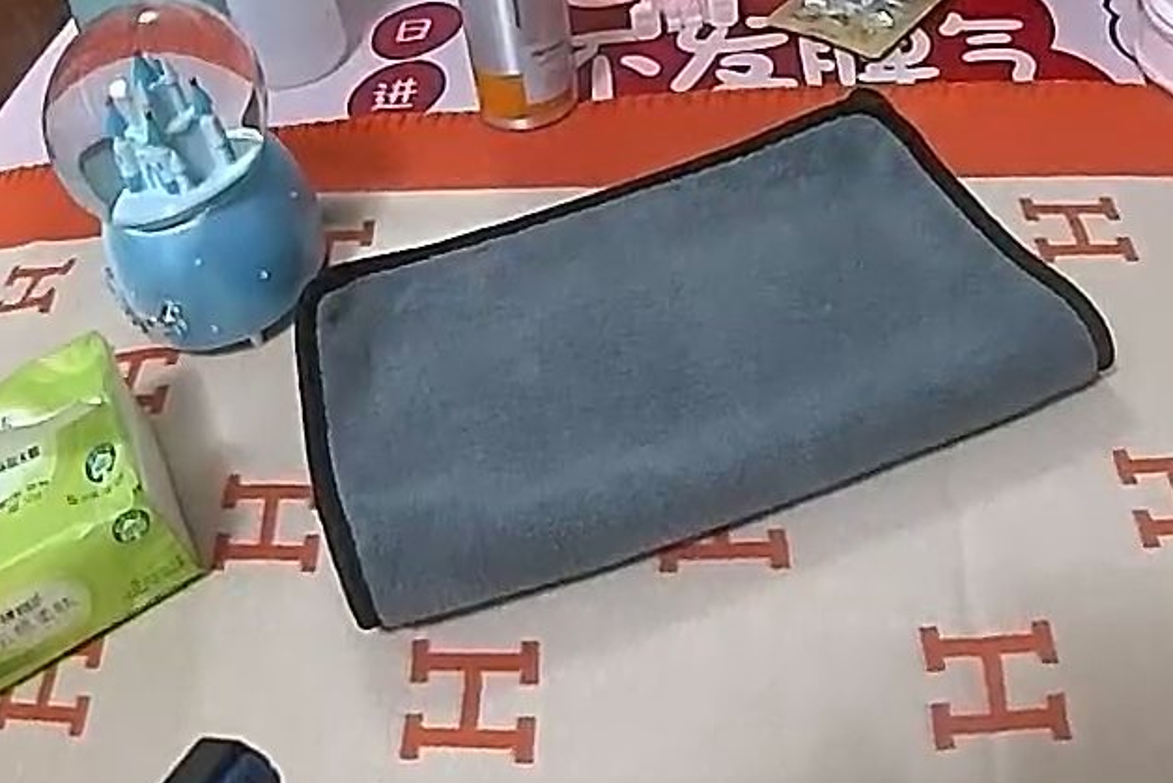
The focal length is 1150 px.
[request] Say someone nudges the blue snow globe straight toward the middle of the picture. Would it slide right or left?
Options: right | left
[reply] right
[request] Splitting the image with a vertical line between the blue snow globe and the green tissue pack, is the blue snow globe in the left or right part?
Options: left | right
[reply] right
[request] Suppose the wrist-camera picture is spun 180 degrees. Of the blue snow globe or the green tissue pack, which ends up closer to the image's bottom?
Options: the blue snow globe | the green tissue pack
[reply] the blue snow globe
